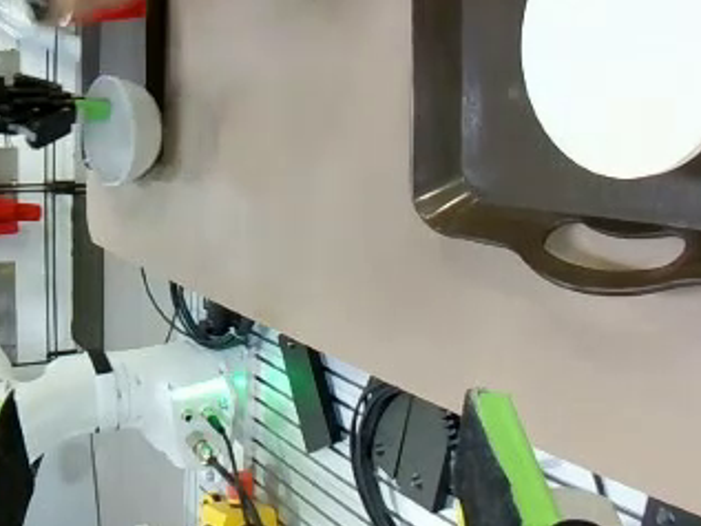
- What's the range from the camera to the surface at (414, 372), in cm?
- Approx. 56.1 centimeters
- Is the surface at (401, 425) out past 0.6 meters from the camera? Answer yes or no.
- Yes
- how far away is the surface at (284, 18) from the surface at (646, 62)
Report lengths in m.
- Approx. 0.435 meters
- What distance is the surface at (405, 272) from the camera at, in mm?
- Approx. 559 millimeters
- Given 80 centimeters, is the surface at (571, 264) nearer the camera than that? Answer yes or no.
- Yes
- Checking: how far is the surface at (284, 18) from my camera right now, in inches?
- Approx. 26.5 inches
